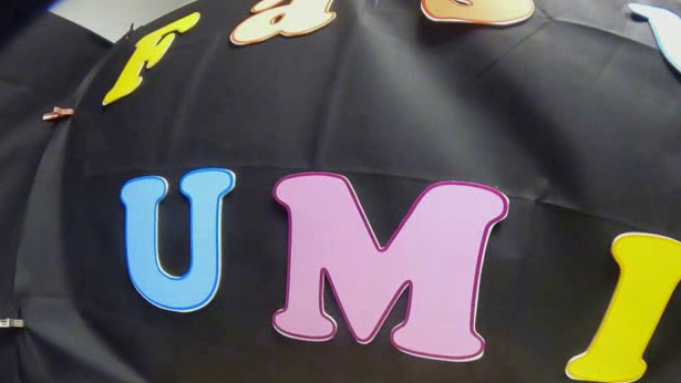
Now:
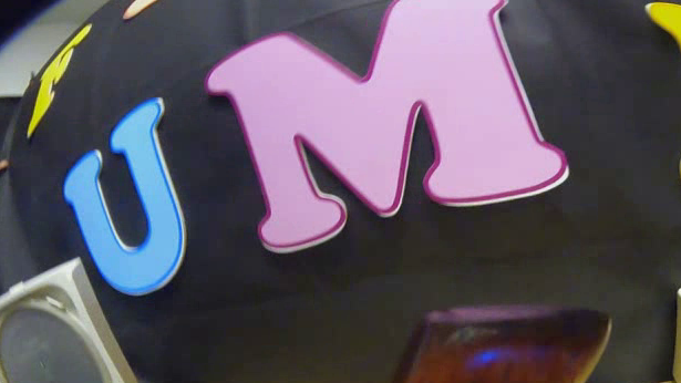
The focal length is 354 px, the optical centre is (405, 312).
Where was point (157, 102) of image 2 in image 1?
[231, 175]
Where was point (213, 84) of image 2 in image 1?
[278, 193]
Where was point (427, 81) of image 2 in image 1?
[420, 267]
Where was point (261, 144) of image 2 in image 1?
[297, 262]
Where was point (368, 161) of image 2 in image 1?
[362, 307]
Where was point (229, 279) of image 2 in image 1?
[232, 328]
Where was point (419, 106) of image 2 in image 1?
[407, 284]
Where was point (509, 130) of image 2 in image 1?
[456, 320]
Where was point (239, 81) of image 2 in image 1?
[298, 205]
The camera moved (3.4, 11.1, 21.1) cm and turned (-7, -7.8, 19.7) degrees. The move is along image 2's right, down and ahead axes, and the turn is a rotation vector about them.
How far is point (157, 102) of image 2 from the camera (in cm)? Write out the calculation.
Match in image 1: (231, 175)
Lens distortion: too large to triangulate
Depth ≈ 31.1 cm
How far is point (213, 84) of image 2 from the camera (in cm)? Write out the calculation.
Match in image 1: (278, 193)
Lens distortion: too large to triangulate
Depth ≈ 30.2 cm
